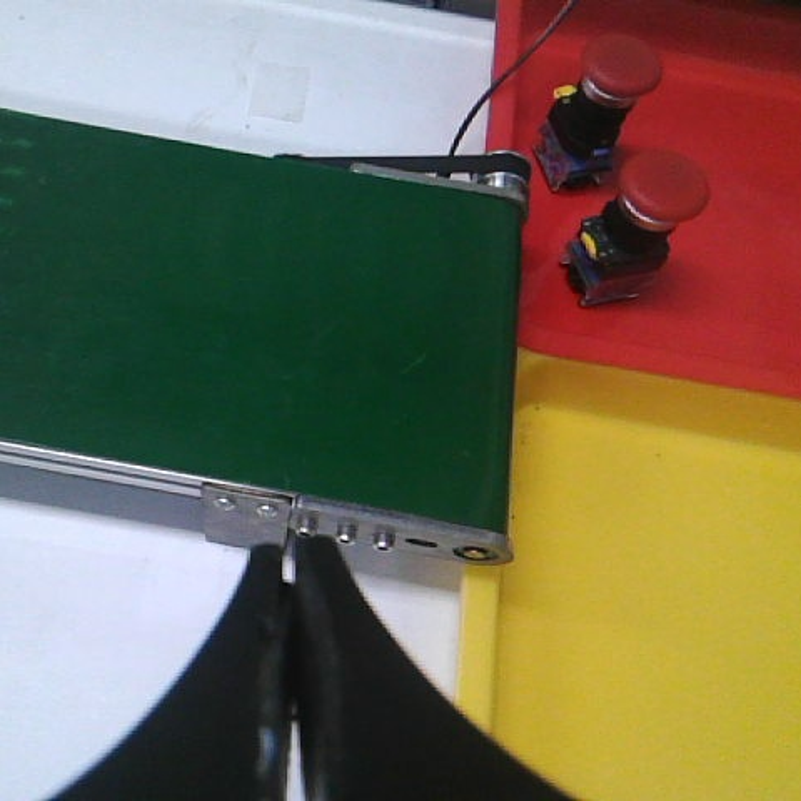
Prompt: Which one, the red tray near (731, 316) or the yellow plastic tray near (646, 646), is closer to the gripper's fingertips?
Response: the yellow plastic tray

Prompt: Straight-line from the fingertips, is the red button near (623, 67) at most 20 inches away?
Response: yep

